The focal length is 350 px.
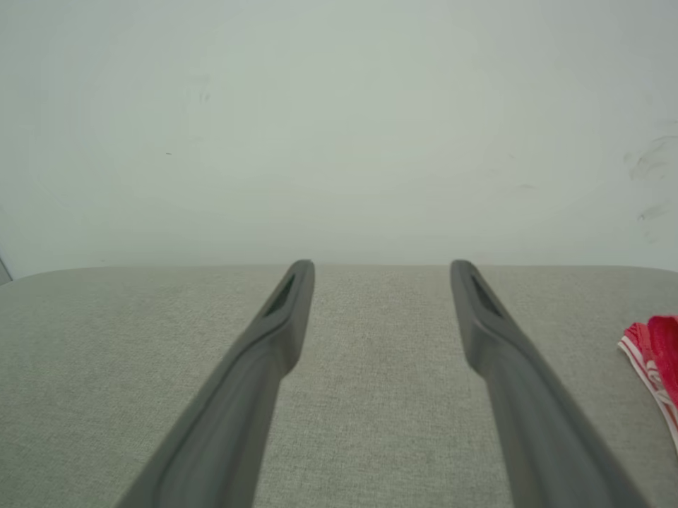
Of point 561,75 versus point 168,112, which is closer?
point 561,75

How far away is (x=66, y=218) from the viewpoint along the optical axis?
32.97 inches

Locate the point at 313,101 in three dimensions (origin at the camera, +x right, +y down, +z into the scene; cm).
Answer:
(-4.2, -25.7, 57.9)

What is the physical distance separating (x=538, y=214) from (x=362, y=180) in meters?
0.31

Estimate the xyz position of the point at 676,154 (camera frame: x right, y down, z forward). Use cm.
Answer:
(51.8, -15.3, 45.8)

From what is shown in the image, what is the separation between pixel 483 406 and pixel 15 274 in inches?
47.50

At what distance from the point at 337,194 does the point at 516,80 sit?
1.129 feet

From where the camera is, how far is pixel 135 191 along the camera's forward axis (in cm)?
75.0

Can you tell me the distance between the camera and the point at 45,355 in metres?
0.39

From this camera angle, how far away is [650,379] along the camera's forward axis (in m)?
0.24

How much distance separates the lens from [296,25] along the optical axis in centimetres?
53.8

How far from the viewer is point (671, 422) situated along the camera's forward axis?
0.21 m

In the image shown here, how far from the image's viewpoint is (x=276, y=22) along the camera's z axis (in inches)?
21.49

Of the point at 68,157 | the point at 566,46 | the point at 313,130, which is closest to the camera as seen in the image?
the point at 566,46

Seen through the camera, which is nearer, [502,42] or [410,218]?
[502,42]

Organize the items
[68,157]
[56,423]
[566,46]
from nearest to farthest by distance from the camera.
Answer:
[56,423] → [566,46] → [68,157]

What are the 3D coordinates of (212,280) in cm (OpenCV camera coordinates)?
(-17.8, 3.7, 51.1)

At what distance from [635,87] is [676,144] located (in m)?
0.11

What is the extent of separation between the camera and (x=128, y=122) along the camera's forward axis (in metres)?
0.69

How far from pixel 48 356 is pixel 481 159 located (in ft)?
2.04

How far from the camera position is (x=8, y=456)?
0.28 m

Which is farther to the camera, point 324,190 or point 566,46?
point 324,190

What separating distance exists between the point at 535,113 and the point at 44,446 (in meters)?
0.68
